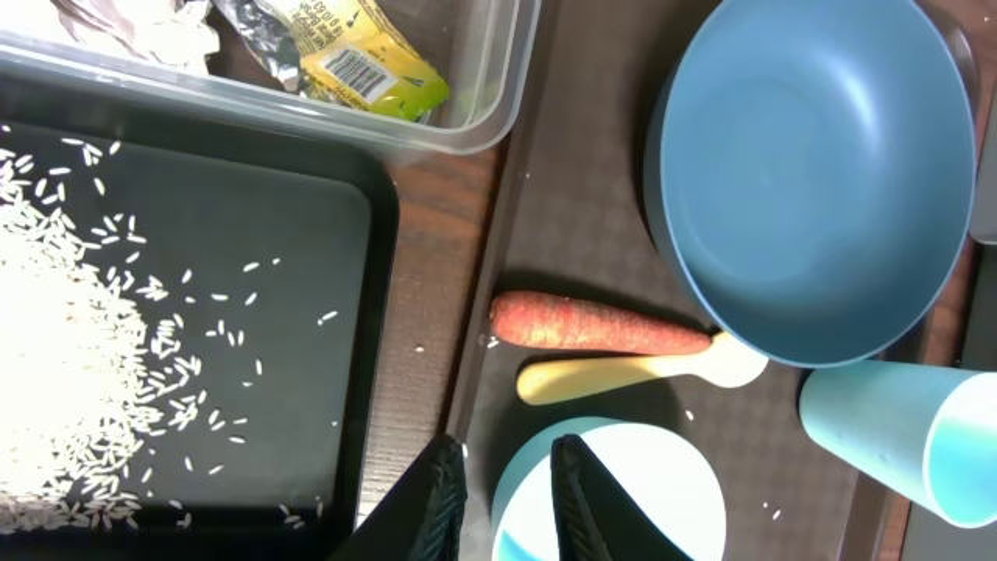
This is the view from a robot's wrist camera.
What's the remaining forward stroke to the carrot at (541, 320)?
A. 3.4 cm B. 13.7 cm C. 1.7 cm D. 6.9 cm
B.
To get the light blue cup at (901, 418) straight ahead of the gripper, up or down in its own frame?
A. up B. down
B.
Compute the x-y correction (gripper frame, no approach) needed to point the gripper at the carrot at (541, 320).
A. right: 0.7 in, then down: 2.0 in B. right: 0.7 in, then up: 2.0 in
A.
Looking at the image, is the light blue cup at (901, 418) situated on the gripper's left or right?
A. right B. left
A.
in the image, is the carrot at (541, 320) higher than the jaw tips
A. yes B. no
A.
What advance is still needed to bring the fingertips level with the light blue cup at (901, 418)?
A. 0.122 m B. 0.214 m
A.
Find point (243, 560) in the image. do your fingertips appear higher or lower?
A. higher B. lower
A.
